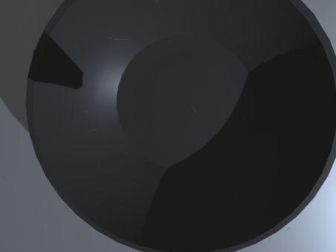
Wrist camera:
Query: please estimate depth for the bowl at (185, 105)
Use mm.
Result: 182
Query: Tell me the distance between the camera and the surface at (39, 179). Use mm.
Result: 211
Query: Camera-to-surface at (154, 216) range? Use mm.
Result: 182
Query: The surface at (39, 179) from the bowl at (185, 105), distance? Use mm.
Result: 103
Query: I'd like the distance from the camera to the surface at (215, 82). Use mm.
Result: 177
Query: the surface at (77, 95) further than 300 mm from cam
Result: nope
